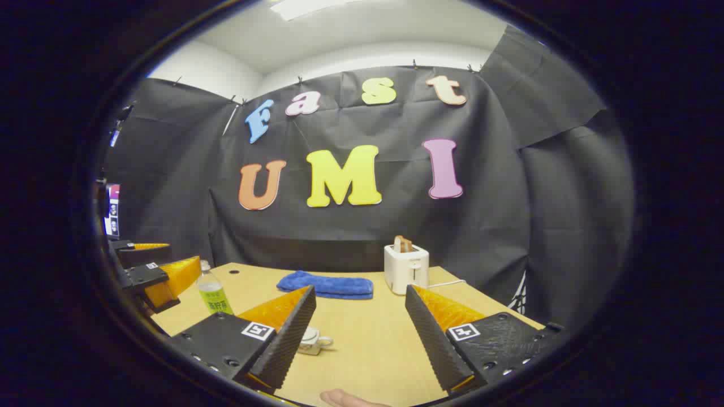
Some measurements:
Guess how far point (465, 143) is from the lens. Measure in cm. 62
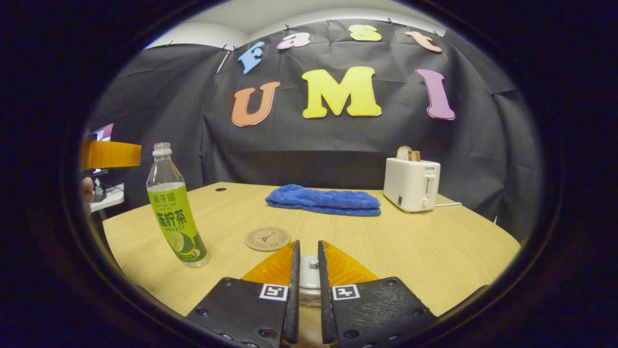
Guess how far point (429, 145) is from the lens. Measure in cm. 56
